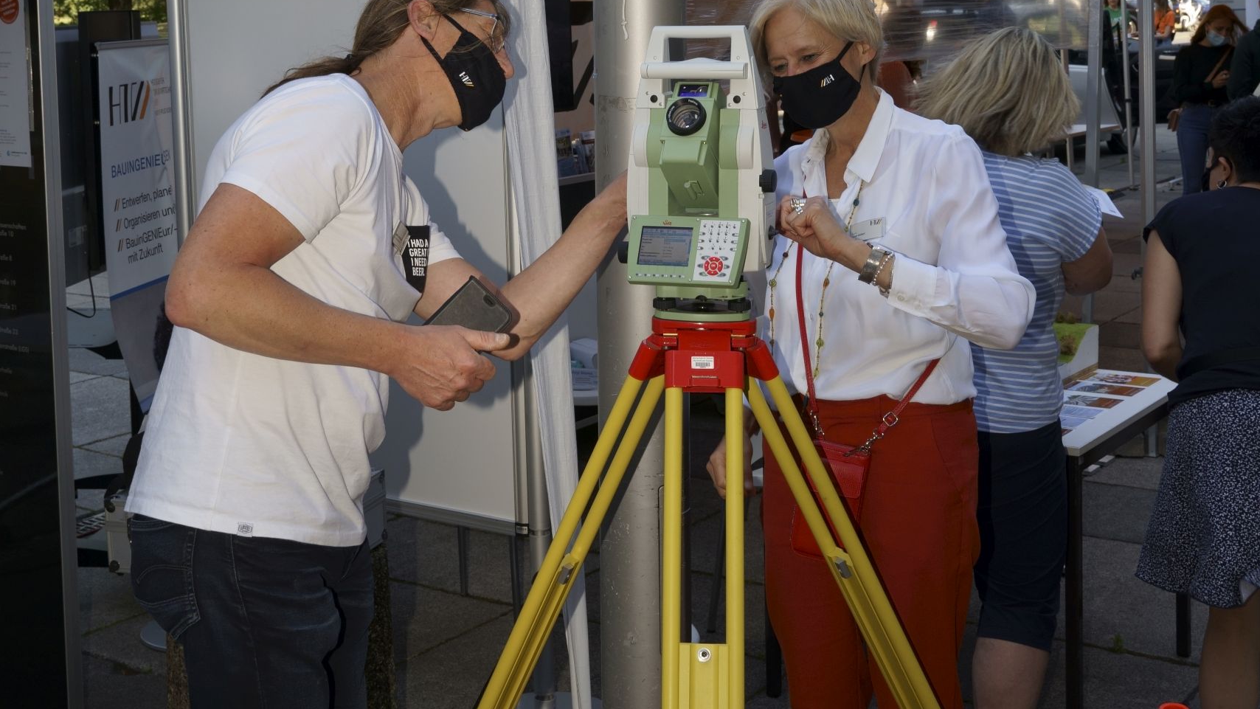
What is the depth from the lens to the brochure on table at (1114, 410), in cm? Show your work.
Edge pixels: (1067, 450), (1175, 383)
Actual size across the line of sight: about 37.1 cm
Size in the image = sqrt((1175 - 1067)^2 + (450 - 383)^2) = 127 px
Focal length: about 1410 px
Distance = focal length * actual size / size in the image = 1410 * 37.1 / 127 = 411.9 cm
